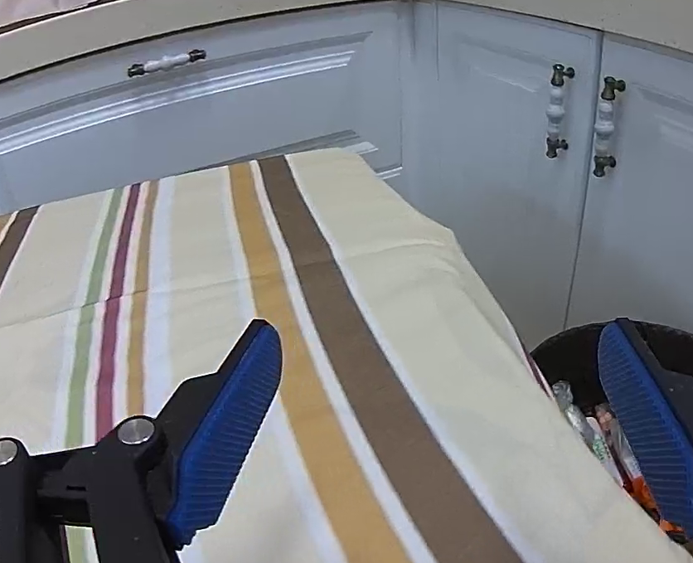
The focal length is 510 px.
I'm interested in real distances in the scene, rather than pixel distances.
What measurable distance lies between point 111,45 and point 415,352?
0.592 m

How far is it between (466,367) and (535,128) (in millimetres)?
456

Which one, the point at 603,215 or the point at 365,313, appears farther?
the point at 603,215

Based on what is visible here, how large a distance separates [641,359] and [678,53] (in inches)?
17.19

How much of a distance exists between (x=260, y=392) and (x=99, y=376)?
211 mm

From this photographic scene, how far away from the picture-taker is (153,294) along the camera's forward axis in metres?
0.339

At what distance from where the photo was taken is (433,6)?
2.299 ft

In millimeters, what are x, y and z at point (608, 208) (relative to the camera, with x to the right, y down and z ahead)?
(305, -80, 541)

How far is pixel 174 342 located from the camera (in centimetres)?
29.9

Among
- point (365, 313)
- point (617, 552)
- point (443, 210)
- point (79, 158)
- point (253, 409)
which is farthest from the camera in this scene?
point (443, 210)

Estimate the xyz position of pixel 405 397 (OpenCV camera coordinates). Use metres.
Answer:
(0.028, 0.058, 0.249)

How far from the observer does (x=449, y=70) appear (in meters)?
0.726

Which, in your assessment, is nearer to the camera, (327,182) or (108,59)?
(327,182)

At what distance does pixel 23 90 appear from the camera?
1.893 feet

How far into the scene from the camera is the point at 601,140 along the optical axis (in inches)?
19.11

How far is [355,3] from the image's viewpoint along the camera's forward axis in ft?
2.320

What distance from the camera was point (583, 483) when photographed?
0.192m

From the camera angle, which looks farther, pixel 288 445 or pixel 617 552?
pixel 288 445

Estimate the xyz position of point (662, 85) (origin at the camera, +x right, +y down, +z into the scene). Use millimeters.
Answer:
(308, -187, 406)

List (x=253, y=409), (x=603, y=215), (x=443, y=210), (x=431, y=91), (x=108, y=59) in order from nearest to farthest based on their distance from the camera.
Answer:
1. (x=253, y=409)
2. (x=603, y=215)
3. (x=108, y=59)
4. (x=431, y=91)
5. (x=443, y=210)

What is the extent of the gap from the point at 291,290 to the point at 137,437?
0.814ft

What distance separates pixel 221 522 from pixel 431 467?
0.313ft

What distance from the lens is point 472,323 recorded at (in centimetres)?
28.4
